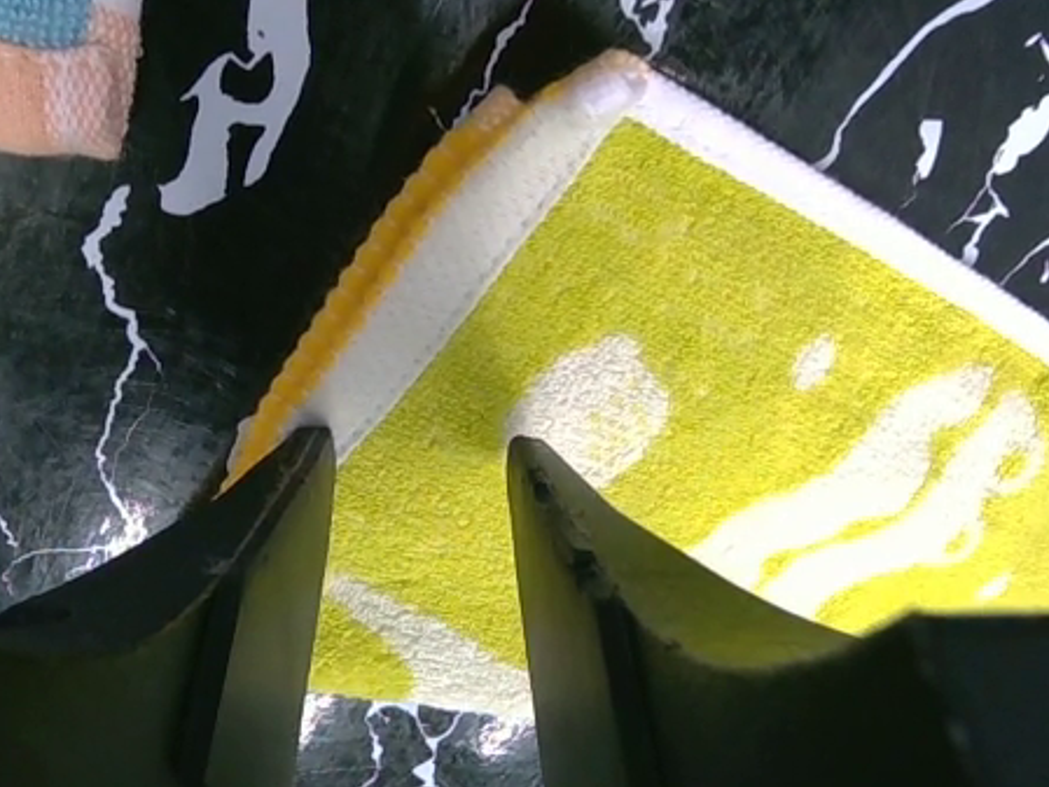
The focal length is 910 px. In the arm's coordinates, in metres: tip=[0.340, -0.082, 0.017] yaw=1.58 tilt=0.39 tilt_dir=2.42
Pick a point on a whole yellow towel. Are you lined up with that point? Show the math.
Whole yellow towel: pixel (613, 276)
Spot straight below the gripper: (407, 441)
Error right in the image ≈ 0.033 m
Error up in the image ≈ 0.028 m
Image right, in the arm's axes = (cos(yaw), sin(yaw)) = (cos(1.58), sin(1.58)) = (-0.009, 1.000)
Image up, in the arm's axes = (-sin(yaw), cos(yaw)) = (-1.000, -0.009)
Move = error right · image right + error up · image up = 0.033 · (-0.009, 1.000) + 0.028 · (-1.000, -0.009) = (-0.028, 0.033) m
New position = tip + move = (0.340, -0.082) + (-0.028, 0.033) = (0.312, -0.049) m
Length of the move = √((-0.028)² + 0.033²) = 0.043 m
Lined up (within 0.02 m)? 0.043 ≥ 0.02, so no
